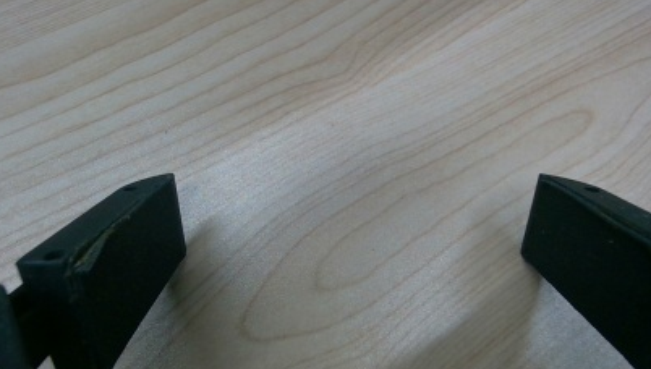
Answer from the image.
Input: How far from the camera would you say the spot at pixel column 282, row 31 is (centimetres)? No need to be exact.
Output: 9 cm
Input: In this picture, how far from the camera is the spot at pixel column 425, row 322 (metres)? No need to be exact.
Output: 0.06 m
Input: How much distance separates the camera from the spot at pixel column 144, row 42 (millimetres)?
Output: 85 mm
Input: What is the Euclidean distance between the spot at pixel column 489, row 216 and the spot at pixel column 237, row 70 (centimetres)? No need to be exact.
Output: 6 cm
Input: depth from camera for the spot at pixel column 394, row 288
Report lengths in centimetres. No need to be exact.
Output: 6 cm
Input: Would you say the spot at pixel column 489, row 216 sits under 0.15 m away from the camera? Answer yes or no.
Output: Yes
